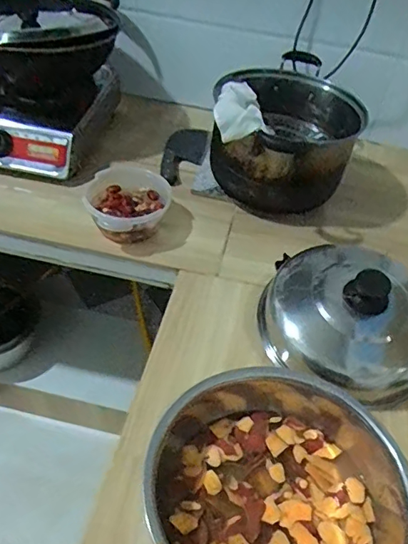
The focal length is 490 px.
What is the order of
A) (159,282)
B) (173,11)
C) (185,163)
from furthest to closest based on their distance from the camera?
(173,11) > (185,163) > (159,282)

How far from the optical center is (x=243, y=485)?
54.5cm

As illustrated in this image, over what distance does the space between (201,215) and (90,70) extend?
1.219 feet

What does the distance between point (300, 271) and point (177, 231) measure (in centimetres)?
27.1

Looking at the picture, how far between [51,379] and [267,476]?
2.863ft

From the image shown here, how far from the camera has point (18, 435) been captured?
1.278 metres

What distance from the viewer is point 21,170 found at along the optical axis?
941 mm

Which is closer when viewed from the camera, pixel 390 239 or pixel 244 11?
pixel 390 239

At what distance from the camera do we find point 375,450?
606mm

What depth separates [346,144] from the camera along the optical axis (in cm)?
86.3

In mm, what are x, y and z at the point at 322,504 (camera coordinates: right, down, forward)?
(134, 265, 537)

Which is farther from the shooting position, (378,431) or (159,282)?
(159,282)

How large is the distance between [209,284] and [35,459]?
32.45 inches

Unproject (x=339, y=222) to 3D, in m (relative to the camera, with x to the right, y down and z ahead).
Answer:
(0.282, -0.102, 1.029)

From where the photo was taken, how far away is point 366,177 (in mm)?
1073

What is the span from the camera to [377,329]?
687 mm

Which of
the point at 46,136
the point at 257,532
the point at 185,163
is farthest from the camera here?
the point at 185,163

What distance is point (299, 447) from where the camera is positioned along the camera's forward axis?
23.01 inches

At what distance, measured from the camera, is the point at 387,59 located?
1.081 metres

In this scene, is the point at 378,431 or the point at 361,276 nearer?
the point at 378,431

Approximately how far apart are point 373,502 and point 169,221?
560 mm

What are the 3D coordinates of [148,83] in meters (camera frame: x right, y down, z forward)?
(-0.135, -0.449, 1.216)

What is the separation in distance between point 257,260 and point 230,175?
0.581 feet
